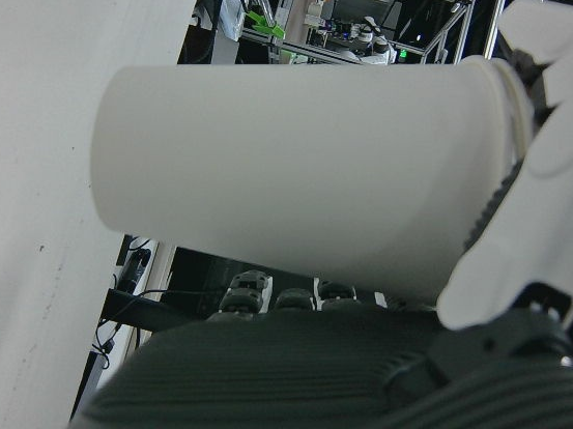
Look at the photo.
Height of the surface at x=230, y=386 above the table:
0.147 metres.
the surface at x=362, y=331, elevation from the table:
0.168 metres.
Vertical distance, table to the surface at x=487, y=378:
0.181 metres.
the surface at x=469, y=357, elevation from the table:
0.181 metres.
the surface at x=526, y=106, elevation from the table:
0.191 metres.
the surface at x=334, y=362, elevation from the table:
0.163 metres.
